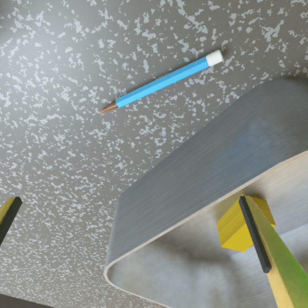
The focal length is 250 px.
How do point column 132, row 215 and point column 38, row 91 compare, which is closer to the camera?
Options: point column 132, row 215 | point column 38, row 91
point column 38, row 91
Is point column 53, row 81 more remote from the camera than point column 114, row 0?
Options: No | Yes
Yes
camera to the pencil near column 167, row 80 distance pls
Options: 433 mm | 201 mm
201 mm
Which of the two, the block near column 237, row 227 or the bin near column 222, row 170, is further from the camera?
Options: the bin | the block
the block
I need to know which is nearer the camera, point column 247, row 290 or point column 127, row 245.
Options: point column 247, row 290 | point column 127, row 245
point column 127, row 245
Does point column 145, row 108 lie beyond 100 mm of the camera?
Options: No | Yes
Yes
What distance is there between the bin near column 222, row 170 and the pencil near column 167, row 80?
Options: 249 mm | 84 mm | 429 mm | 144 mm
84 mm
